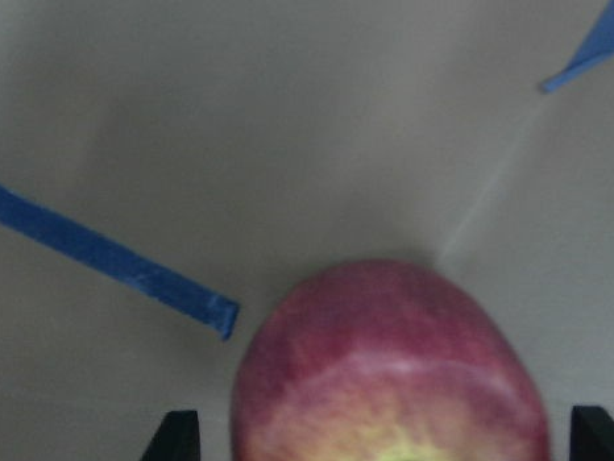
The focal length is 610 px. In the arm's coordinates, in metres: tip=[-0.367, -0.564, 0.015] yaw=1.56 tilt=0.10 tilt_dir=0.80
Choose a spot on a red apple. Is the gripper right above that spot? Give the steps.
Red apple: at (386, 401)
Spot straight below the gripper: (369, 380)
Offset right in the image ≈ -0.004 m
Offset up in the image ≈ 0.027 m (measured parallel to the ground, though from here the point appears below the landing spot)
Image right, in the arm's axes = (cos(yaw), sin(yaw)) = (cos(1.56), sin(1.56)) = (0.011, 1.000)
Image up, in the arm's axes = (-sin(yaw), cos(yaw)) = (-1.000, 0.011)
Move = offset right × image right + offset up × image up = -0.004 × (0.011, 1.000) + 0.027 × (-1.000, 0.011) = (-0.027, -0.004) m
Goal = tip + move = (-0.367, -0.564) + (-0.027, -0.004) = (-0.394, -0.568) m
Distance to move = √((-0.027)² + (-0.004)²) = 0.027 m
Lined up (within 0.02 m)? 0.027 ≥ 0.02, so no
